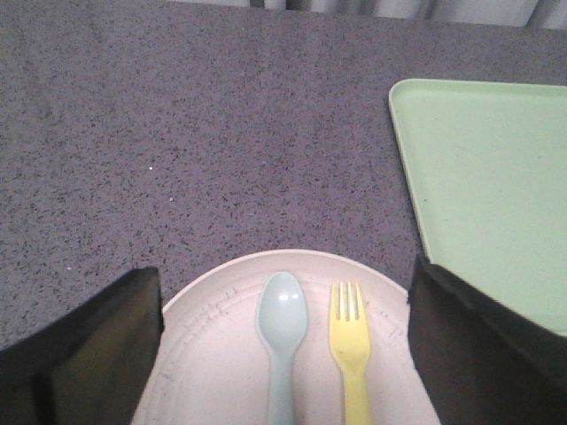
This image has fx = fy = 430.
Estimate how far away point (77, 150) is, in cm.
36.9
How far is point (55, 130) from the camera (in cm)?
38.1
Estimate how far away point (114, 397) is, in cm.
8.4
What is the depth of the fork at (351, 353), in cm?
26.0
